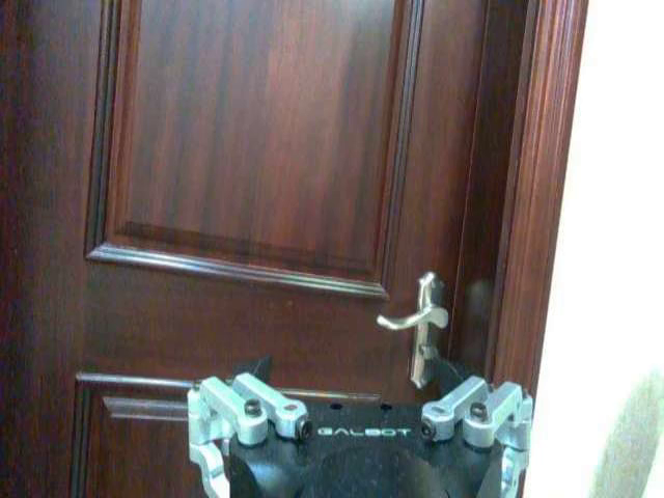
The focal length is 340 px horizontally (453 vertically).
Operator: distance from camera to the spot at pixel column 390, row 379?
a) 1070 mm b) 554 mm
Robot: b
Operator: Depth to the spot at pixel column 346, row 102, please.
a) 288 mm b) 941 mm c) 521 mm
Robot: c
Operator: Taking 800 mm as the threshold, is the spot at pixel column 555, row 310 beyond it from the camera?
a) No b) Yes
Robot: a
